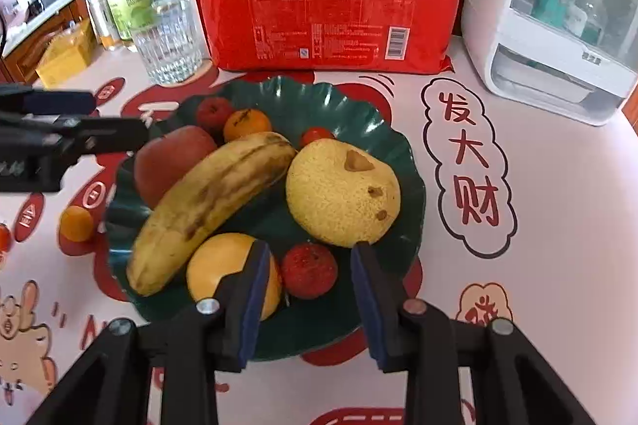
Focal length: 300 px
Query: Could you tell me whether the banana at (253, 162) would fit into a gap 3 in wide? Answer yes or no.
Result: Yes
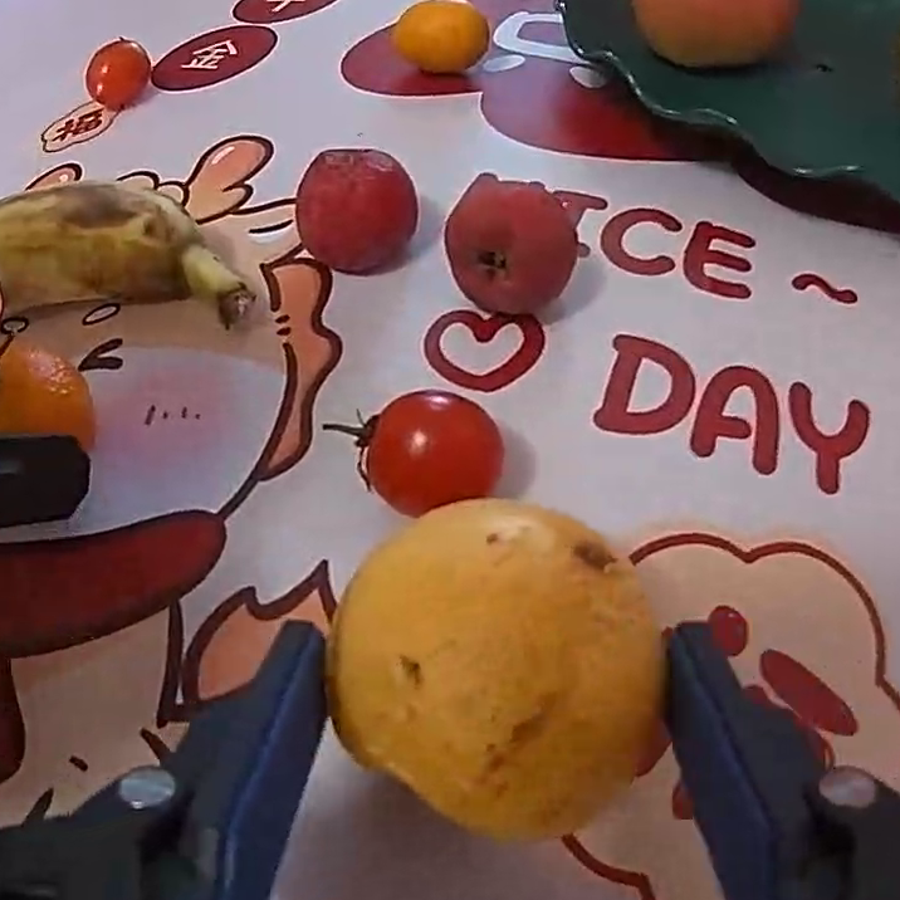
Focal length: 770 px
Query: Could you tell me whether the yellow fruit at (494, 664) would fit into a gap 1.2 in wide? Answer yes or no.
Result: No
